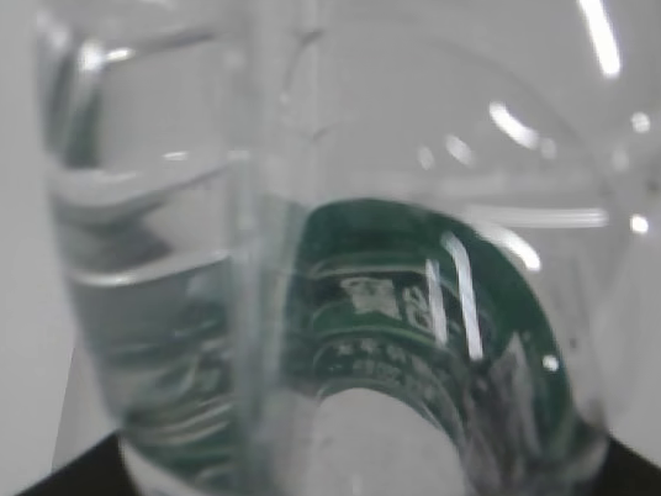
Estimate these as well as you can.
Prompt: If I'm looking through this camera, how far away is the point at 9,399? [millimeters]
Response: Its depth is about 336 mm.

Prompt: quick check: the point at 590,489 or the point at 77,354 closer to cam?
Response: The point at 590,489 is nearer the lens.

Prompt: closest to cam between the point at 79,432 and the point at 16,441?
Response: The point at 16,441 is closer to the camera.

Prompt: At what distance from the camera does the point at 31,409 appear? [millimeters]
Response: Looks like 360 mm.

Prompt: What's the distance from my viewpoint to the point at 648,320? [millimeters]
Response: Looks like 317 mm.

